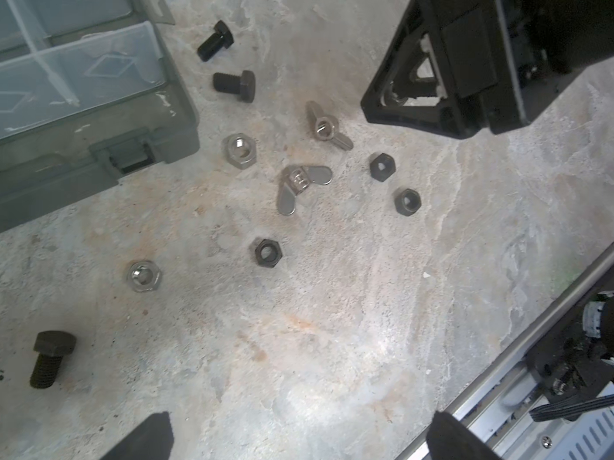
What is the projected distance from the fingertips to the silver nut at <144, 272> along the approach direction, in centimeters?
14.3
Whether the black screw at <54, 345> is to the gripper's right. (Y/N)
N
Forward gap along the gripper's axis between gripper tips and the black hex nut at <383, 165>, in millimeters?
227
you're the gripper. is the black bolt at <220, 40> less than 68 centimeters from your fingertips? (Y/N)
Y
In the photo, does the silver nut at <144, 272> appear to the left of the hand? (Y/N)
Y
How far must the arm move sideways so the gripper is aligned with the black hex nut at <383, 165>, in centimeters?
right: 8.2
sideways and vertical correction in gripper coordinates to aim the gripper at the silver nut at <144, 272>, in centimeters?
left: 12.1 and down: 2.5
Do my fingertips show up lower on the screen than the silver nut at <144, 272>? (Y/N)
Y
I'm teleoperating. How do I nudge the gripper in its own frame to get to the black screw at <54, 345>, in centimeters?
left: 16.4, down: 4.9 and forward: 9.3
